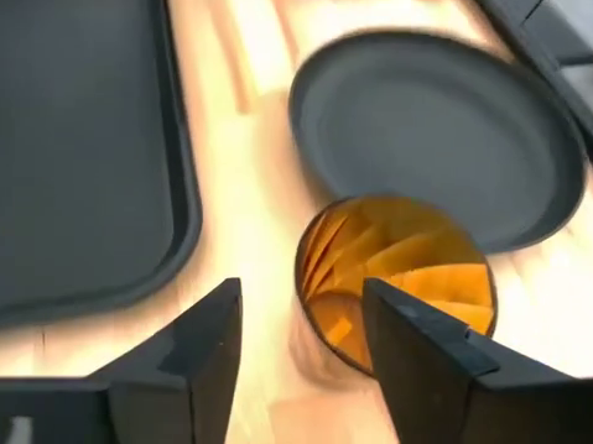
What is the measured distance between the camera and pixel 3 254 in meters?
0.257

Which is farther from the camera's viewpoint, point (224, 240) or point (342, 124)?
point (342, 124)

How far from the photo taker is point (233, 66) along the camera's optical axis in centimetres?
39.3

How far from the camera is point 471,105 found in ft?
1.341

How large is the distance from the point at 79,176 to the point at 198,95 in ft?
0.430

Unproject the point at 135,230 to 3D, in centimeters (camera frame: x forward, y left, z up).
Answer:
(28.4, 11.7, -0.6)

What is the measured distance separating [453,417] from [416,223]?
0.443ft

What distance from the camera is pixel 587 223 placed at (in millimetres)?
359

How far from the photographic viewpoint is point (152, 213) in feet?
0.960

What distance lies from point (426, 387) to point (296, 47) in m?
0.408

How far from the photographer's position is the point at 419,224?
0.636 feet

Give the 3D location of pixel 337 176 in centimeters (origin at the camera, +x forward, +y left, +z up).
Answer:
(33.3, -3.3, 3.8)

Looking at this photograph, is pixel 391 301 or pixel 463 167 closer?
pixel 391 301

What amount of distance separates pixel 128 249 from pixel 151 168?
7.3cm

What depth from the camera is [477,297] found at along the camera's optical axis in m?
0.175

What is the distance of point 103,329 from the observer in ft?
0.818

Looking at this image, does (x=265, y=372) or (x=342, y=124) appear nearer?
(x=265, y=372)

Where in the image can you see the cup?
[396,277]
